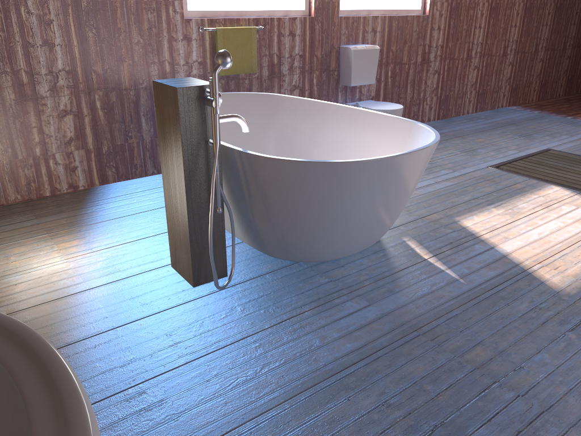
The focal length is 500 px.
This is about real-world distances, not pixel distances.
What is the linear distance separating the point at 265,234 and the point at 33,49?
2.08 metres

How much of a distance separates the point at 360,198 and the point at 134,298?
116 centimetres

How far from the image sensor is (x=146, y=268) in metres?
2.62

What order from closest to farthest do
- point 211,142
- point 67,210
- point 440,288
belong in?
point 211,142, point 440,288, point 67,210

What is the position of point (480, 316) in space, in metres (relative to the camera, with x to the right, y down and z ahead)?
(0.84, 0.44, 2.23)

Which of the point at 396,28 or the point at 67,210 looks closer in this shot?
the point at 67,210

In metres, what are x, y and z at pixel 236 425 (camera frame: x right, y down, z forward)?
(-0.18, 0.68, 1.65)

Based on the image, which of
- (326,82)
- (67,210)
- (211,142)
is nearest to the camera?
(211,142)

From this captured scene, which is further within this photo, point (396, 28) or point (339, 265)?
point (396, 28)

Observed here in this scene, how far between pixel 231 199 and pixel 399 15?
140 inches

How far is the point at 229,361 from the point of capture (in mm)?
1945

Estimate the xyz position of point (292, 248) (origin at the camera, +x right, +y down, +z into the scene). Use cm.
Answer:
(1, 15, 254)

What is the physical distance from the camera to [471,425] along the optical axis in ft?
5.43

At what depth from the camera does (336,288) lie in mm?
2450

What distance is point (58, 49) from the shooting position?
337 cm

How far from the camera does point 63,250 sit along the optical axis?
9.23ft

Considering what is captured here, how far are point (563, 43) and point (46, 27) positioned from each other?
22.2ft

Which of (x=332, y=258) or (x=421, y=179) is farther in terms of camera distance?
(x=421, y=179)

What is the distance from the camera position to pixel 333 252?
2576 millimetres

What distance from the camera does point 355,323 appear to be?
2.18m

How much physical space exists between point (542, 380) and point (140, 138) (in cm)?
316

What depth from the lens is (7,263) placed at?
105 inches

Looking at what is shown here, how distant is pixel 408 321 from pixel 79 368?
1.35m
